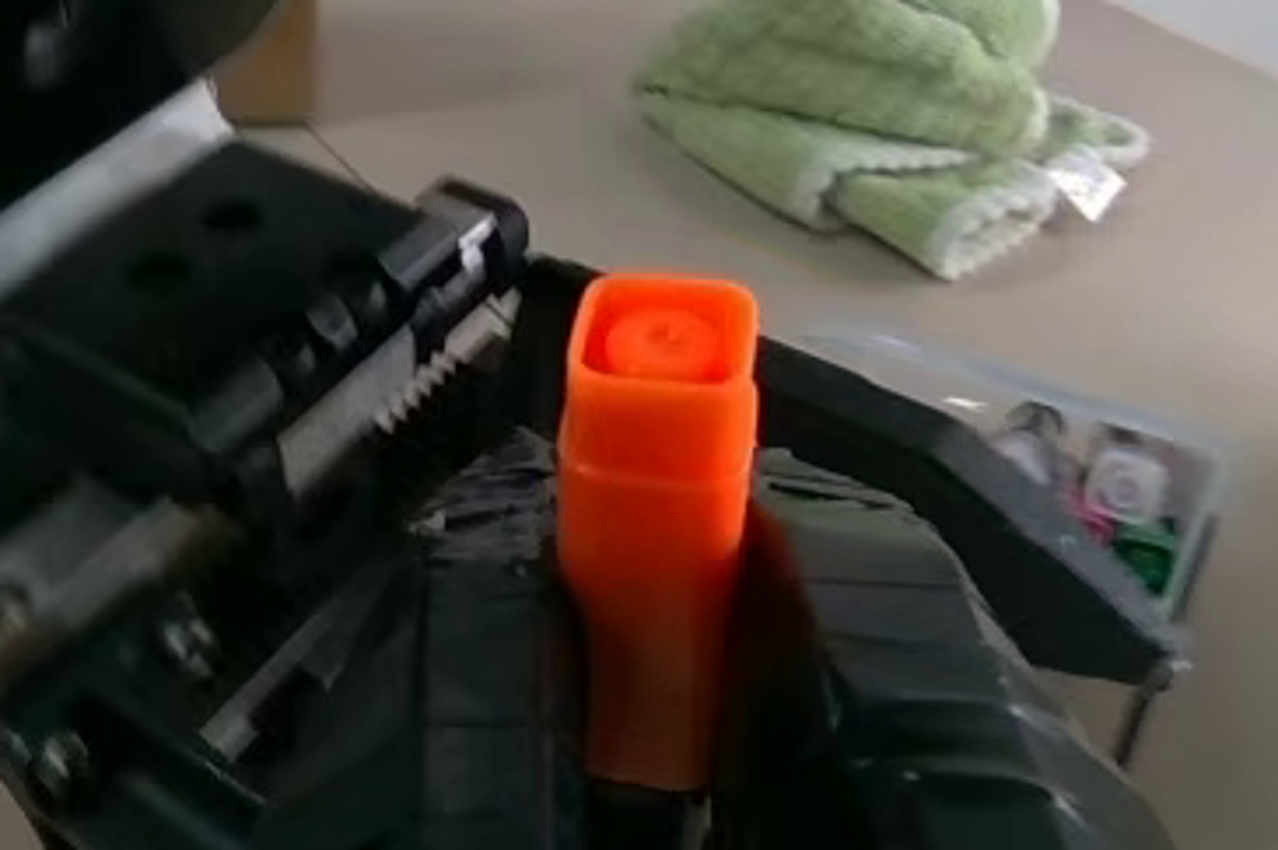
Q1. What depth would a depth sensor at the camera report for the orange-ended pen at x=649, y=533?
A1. 7.8 cm

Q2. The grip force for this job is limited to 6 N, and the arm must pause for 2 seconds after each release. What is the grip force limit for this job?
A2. The grip force limit is 6 N.

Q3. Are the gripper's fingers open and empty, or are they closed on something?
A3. Closed on an orange object.

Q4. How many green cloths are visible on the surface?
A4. There is one green cloth visible.

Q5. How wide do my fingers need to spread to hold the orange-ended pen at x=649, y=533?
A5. 1.0 cm

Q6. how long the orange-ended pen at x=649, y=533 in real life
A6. 3.0 cm

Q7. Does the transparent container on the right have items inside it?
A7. Yes, it does.

